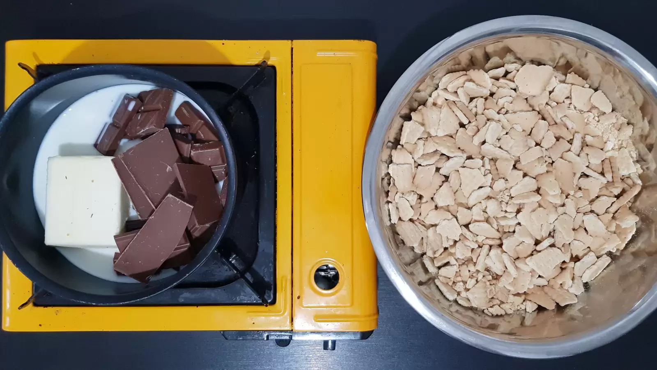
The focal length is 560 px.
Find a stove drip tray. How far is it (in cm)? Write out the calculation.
Pixel: (254, 190)
Opposite edges: (217, 303), (238, 65)
Size in the image = sqrt((238 - 217)^2 + (303 - 65)^2) = 239 px
True size: about 22.2 cm
Distance from the camera = focal length * true size / size in the image = 560 * 22.2 / 239 = 52.0 cm
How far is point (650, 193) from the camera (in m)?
0.522
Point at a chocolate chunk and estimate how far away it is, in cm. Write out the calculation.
Pixel: (149, 171)
Opposite edges: (139, 216), (160, 130)
Size in the image = sqrt((160 - 139)^2 + (216 - 130)^2) = 89 px
True size: about 7.8 cm
Distance from the camera = focal length * true size / size in the image = 560 * 7.8 / 89 = 49.1 cm
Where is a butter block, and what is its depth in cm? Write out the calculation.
Pixel: (84, 202)
Opposite edges: (81, 155), (87, 247)
Size in the image = sqrt((87 - 81)^2 + (247 - 155)^2) = 92 px
True size: about 8.1 cm
Distance from the camera = focal length * true size / size in the image = 560 * 8.1 / 92 = 49.3 cm
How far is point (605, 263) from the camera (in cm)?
52.6
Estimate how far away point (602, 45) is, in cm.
49.7
